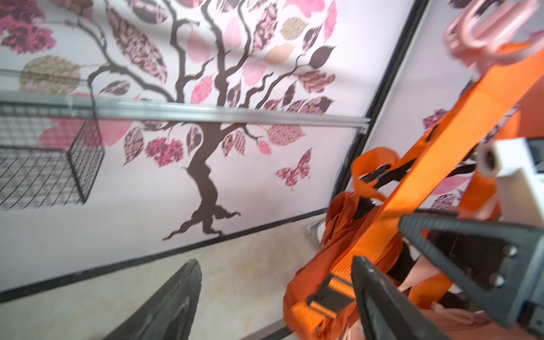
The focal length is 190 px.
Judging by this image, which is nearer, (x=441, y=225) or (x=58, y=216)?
(x=441, y=225)

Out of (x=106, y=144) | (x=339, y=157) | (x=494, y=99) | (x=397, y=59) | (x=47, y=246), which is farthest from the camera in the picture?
(x=339, y=157)

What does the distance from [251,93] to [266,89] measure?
0.147 ft

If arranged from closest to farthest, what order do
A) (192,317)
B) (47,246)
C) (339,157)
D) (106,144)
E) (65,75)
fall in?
(192,317) → (65,75) → (106,144) → (47,246) → (339,157)

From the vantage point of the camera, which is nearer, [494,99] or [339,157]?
[494,99]

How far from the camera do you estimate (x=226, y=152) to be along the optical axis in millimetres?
570

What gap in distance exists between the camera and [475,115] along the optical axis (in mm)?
155

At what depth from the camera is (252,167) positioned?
646 millimetres

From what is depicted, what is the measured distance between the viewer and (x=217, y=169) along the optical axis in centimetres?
58.2

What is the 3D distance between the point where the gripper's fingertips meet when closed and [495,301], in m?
0.157

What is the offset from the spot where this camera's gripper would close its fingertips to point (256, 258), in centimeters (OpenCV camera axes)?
(-5.8, 24.5, 53.6)

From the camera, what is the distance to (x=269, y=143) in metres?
0.634

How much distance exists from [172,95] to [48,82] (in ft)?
0.615

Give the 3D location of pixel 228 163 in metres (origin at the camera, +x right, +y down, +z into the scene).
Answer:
(-0.141, 0.000, 0.589)

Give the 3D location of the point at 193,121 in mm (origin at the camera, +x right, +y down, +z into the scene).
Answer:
(-203, -99, 479)

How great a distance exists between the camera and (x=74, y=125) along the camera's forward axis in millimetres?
366

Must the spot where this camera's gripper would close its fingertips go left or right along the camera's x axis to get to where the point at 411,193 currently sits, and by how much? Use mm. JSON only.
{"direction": "right", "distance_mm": 132}

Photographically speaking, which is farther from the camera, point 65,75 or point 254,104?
point 254,104

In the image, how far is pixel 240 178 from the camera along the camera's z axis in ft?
2.105

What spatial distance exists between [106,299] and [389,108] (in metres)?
1.022

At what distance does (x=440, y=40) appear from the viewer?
59.0 cm

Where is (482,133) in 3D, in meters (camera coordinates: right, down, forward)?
(0.173, -0.023, 0.157)

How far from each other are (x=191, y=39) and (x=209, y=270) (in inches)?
22.00

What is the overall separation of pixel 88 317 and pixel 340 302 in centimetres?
54.2

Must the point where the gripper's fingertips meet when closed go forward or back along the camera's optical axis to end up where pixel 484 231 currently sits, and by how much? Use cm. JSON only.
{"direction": "forward", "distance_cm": 4.6}

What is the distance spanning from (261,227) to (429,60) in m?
0.806

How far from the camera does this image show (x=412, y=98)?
2.202 ft
